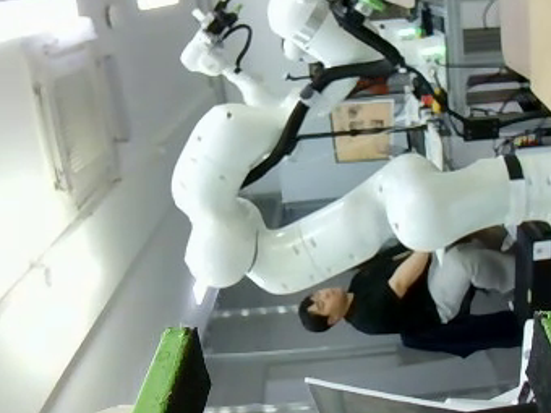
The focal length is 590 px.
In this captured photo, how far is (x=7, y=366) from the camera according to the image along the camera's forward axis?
7.260 feet

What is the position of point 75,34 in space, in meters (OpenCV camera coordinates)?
(-1.080, -0.900, 2.944)

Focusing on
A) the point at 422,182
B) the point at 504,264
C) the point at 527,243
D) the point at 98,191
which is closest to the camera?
the point at 422,182

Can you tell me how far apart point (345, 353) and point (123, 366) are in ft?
6.36

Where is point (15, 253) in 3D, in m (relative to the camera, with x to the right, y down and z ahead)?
(-1.124, 0.207, 2.384)

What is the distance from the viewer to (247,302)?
489.5cm

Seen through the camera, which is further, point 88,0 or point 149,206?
point 149,206

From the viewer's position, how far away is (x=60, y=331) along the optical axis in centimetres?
265.6

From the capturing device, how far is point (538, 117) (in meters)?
2.39

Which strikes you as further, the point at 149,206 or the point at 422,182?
the point at 149,206

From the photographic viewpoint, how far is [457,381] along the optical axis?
12.910 ft

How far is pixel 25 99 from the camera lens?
2.52 meters

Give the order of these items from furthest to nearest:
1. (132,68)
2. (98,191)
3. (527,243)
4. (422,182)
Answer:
(132,68) > (98,191) > (527,243) > (422,182)

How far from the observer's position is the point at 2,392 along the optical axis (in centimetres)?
216.2

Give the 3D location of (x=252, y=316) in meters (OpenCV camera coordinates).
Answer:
(-0.203, 0.918, 4.879)

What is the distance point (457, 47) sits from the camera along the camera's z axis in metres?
2.19

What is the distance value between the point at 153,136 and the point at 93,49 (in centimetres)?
106.0

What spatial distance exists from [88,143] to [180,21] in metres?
2.22

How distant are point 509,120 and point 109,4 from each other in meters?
2.52

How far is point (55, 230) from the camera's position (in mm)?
2722

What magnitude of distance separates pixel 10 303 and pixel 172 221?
2.06 meters

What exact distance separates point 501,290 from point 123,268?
2134 mm

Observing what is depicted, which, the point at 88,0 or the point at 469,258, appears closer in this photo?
the point at 469,258
